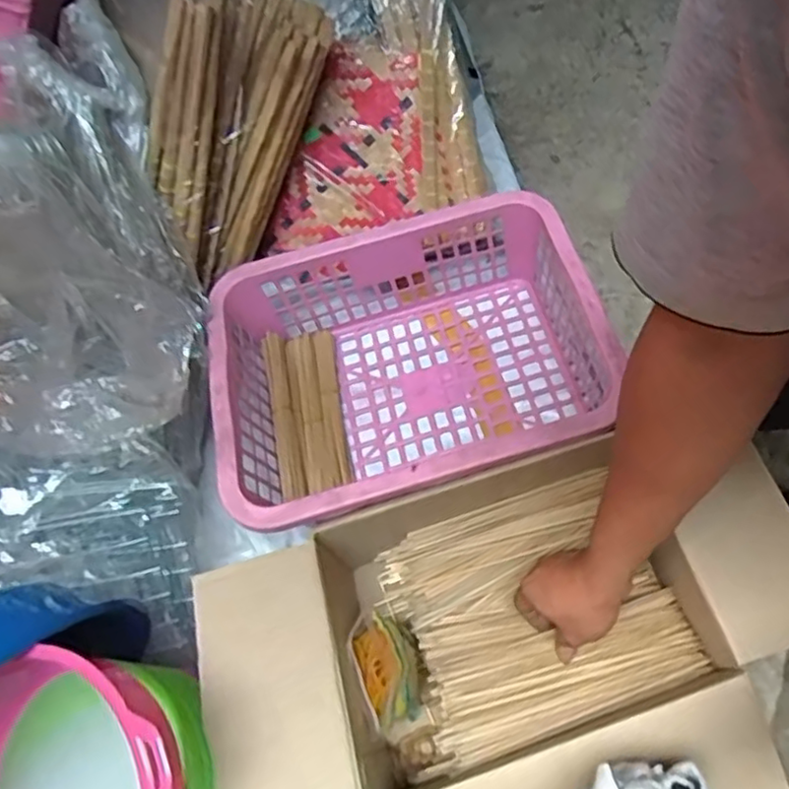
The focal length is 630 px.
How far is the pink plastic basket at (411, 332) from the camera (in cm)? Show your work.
Edge pixels: (212, 420), (605, 311)
Physical span ≈ 46.3 cm
Span in the image = √((605 − 212)² + (420 − 311)²) = 408 px
Distance = focal length × physical span ÷ span in the image = 630 × 46.3 ÷ 408 = 71.5 cm
